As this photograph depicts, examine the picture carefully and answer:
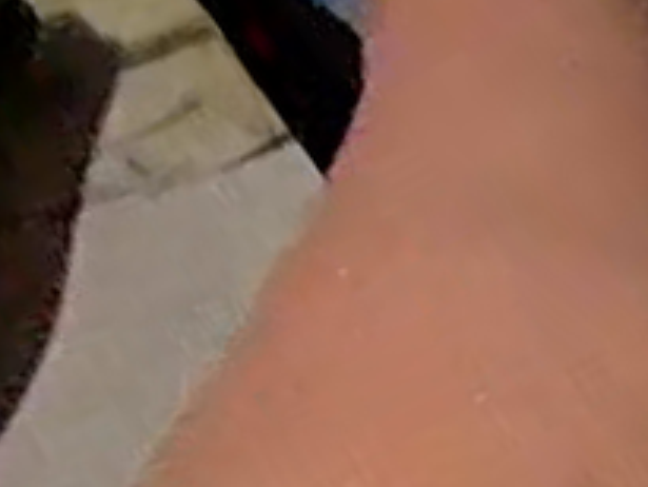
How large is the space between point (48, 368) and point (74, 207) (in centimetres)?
3.0

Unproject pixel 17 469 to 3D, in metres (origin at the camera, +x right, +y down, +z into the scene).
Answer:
(-0.042, 0.031, 0.260)

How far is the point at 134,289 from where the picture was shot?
285 millimetres

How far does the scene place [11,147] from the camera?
0.29m

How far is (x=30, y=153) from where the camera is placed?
290 millimetres

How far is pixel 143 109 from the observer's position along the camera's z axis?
0.30 metres

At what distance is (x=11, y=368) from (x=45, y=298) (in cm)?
1.3

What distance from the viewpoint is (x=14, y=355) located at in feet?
0.89

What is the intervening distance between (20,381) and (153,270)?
3.0 centimetres

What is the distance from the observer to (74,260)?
0.28 metres

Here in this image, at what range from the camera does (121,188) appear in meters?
0.30

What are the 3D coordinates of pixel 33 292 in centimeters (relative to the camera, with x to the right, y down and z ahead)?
(-4.2, 0.7, 27.8)

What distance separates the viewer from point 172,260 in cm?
28.9

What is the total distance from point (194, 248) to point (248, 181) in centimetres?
1.5

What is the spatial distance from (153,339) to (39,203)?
0.091ft

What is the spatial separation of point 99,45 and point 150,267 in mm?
44

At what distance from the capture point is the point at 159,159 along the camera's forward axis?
0.30 m

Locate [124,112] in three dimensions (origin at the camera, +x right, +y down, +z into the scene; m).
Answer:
(-0.031, -0.021, 0.304)
